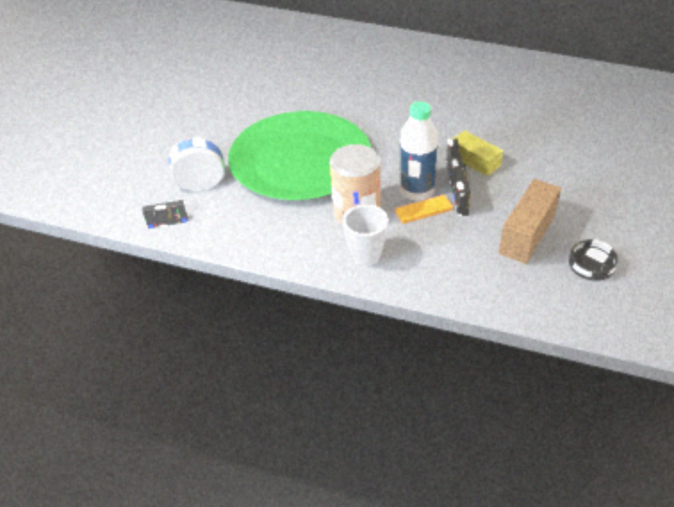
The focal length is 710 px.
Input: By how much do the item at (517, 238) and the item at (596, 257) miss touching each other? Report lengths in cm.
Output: 5.0
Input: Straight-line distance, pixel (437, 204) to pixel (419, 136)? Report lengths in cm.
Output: 12.0
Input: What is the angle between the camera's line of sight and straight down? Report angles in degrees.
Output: 44
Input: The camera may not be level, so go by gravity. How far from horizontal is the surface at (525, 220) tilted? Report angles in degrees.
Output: 0
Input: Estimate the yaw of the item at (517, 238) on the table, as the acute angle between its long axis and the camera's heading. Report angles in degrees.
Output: 35
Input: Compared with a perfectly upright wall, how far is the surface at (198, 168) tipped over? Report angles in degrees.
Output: 0
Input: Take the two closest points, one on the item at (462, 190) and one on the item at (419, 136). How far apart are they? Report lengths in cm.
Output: 2.8
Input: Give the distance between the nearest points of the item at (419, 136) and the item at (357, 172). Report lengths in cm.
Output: 4.8
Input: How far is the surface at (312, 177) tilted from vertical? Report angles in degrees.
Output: 89
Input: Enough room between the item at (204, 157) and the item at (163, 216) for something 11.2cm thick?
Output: Nope
